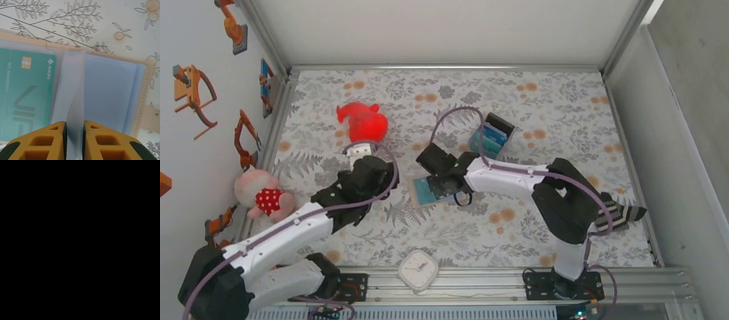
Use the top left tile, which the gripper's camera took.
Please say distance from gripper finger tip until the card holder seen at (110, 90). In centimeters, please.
5.4 centimeters.
